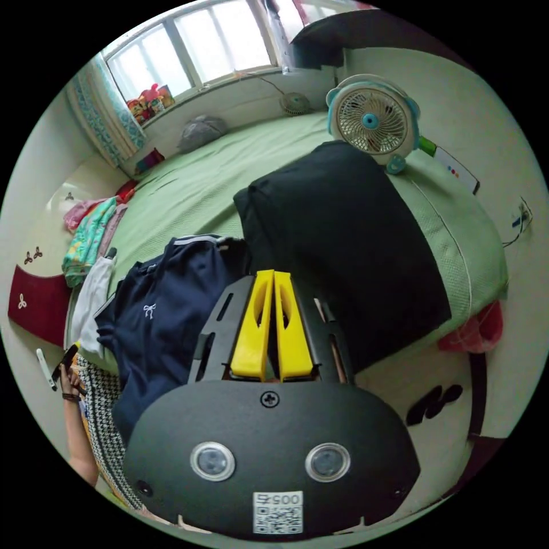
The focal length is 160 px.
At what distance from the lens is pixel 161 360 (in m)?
0.26

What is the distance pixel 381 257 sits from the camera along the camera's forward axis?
0.15 metres

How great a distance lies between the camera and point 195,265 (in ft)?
1.06

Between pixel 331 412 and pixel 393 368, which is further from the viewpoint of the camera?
pixel 393 368

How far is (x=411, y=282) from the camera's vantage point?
0.451ft

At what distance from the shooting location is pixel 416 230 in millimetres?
159

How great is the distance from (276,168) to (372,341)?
509mm

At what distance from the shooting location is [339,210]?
0.572ft

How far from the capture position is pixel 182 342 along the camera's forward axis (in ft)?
0.86

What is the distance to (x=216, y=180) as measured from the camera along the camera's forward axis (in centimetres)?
48.9

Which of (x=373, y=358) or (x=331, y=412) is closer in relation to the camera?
(x=331, y=412)

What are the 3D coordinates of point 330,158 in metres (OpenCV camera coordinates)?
(0.092, -0.204, 0.221)

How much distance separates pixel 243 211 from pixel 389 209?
8.67 inches

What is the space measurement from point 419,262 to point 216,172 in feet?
2.28

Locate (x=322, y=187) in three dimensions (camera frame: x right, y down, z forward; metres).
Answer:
(0.061, -0.121, 0.192)

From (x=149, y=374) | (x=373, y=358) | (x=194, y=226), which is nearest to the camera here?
(x=373, y=358)

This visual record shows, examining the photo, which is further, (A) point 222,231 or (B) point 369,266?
(A) point 222,231

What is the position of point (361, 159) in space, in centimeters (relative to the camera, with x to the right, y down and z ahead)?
(14.5, -20.2, 20.8)

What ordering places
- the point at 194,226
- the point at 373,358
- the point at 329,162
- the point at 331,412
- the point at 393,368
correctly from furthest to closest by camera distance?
the point at 194,226
the point at 329,162
the point at 393,368
the point at 373,358
the point at 331,412

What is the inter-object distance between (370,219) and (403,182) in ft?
1.12

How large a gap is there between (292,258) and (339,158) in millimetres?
202

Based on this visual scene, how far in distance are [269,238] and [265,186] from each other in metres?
0.10

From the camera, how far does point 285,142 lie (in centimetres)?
55.1
